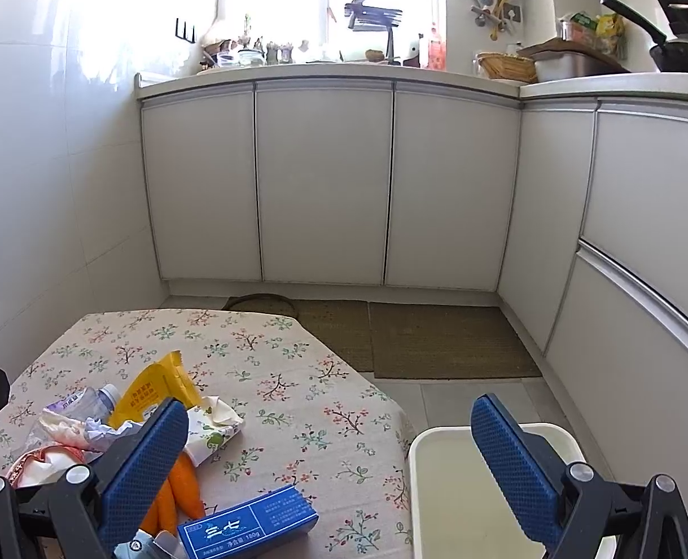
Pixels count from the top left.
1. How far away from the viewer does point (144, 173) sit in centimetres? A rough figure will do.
100 cm
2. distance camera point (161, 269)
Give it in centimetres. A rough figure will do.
115 cm
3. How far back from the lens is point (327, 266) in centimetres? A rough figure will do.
113 cm
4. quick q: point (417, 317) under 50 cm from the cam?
Nope
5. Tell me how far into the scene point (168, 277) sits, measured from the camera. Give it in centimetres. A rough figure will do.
116 cm
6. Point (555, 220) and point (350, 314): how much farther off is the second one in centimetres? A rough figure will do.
37 cm
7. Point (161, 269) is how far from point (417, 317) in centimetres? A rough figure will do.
92 cm
